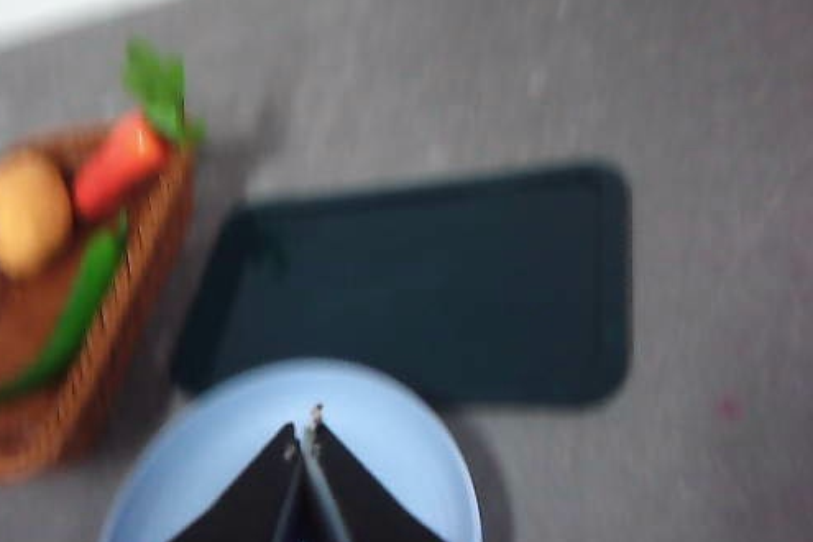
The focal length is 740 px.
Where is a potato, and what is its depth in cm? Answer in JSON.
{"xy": [25, 194], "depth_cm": 53.1}
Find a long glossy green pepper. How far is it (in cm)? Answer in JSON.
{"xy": [105, 248], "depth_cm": 53.6}
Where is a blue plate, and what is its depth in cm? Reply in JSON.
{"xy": [376, 416], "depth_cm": 38.7}
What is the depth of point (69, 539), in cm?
43.6
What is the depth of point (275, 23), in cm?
67.4
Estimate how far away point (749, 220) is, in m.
0.381
